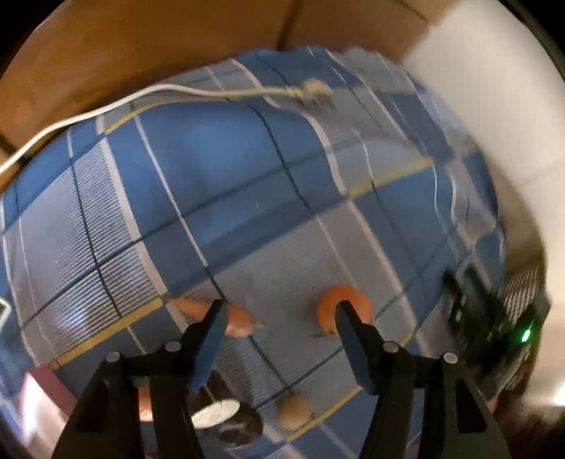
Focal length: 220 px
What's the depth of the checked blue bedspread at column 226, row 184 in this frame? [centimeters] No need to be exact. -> 16
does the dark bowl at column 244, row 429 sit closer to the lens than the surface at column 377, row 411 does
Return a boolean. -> False
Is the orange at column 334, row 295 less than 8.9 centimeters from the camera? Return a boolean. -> False
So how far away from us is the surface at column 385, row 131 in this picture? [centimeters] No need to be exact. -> 23
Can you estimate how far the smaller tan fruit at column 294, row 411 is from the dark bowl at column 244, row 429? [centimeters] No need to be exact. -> 4
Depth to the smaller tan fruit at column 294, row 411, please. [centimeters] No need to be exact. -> 14
